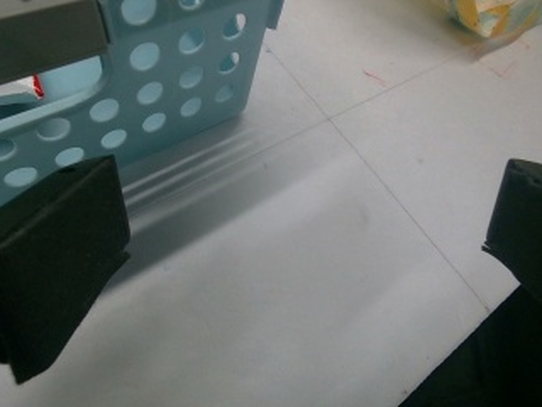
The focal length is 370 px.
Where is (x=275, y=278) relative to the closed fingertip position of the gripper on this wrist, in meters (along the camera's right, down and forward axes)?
(-0.007, 0.033, 0.029)

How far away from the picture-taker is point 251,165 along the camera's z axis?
15.7 cm

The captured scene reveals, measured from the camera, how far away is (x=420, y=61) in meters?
0.206

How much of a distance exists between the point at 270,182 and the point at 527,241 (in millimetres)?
99

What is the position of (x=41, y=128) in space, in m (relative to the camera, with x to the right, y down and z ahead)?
(-0.065, -0.021, 0.105)

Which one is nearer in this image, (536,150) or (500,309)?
(500,309)

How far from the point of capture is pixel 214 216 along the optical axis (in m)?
0.144

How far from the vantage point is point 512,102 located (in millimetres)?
203

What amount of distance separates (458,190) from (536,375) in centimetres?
8.0

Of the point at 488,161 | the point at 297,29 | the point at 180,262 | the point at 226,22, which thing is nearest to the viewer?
the point at 226,22

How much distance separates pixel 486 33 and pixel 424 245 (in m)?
0.155

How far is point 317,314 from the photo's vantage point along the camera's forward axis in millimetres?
134

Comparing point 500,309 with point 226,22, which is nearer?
point 226,22

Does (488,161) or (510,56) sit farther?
(510,56)

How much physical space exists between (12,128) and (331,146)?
119 mm

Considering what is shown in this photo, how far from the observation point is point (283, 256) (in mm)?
141

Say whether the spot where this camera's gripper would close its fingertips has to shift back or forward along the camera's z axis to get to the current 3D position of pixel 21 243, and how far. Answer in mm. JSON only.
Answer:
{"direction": "back", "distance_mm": 51}

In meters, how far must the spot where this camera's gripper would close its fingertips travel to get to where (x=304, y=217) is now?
0.044

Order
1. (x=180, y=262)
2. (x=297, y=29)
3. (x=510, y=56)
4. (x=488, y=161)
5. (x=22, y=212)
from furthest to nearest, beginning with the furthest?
(x=510, y=56) > (x=297, y=29) > (x=488, y=161) > (x=180, y=262) > (x=22, y=212)

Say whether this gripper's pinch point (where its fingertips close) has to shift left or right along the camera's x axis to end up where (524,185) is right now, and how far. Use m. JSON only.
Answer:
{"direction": "right", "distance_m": 0.043}

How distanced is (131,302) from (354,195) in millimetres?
97

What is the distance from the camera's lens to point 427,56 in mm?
209

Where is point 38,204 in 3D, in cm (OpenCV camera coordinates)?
(-4.0, 0.0, 6.4)

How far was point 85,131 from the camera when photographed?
11.5 centimetres

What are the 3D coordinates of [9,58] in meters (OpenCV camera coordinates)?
(-0.049, -0.027, 0.069)

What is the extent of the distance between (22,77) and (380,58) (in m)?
0.177

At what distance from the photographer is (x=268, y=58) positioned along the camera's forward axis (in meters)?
0.187
